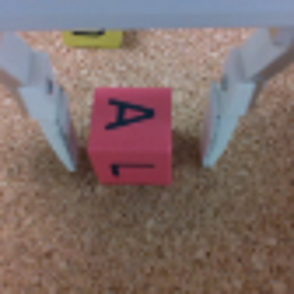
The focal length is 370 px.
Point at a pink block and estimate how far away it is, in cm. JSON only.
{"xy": [131, 141], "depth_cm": 16.0}
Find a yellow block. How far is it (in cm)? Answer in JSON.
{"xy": [92, 40], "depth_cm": 22.4}
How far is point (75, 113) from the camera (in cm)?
20.5
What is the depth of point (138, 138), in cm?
16.0
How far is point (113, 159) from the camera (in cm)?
16.6
